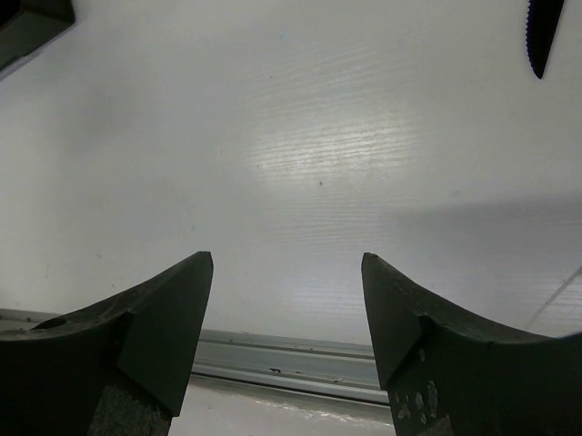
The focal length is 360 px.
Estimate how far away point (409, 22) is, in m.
0.235
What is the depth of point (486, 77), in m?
0.221
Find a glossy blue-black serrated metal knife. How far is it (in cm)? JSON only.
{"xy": [540, 32], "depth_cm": 20.5}
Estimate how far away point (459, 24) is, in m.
0.223
